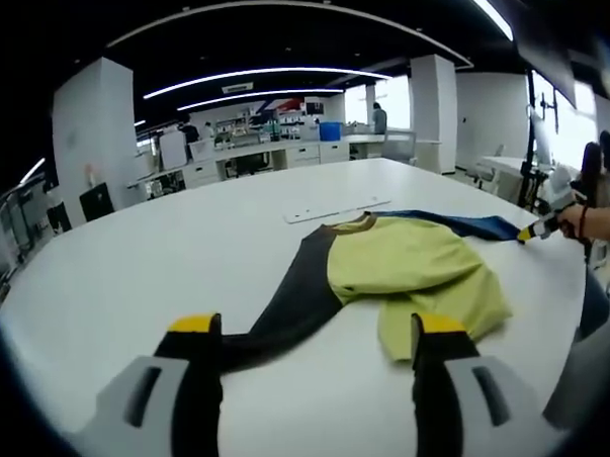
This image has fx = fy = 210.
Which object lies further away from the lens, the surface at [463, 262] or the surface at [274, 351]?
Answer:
The surface at [463, 262]
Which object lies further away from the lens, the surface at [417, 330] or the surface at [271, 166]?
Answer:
The surface at [271, 166]
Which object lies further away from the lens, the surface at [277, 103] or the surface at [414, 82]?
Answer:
The surface at [277, 103]
